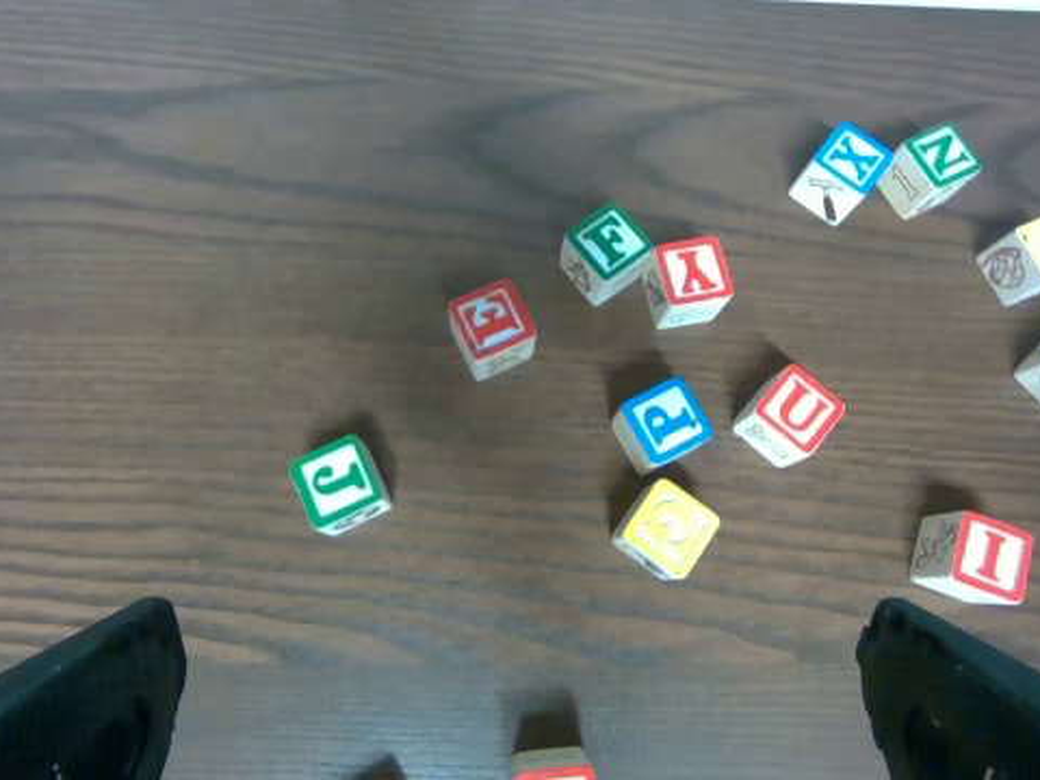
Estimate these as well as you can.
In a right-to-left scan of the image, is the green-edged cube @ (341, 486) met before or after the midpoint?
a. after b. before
a
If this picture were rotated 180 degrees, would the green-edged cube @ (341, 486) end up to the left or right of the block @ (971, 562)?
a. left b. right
b
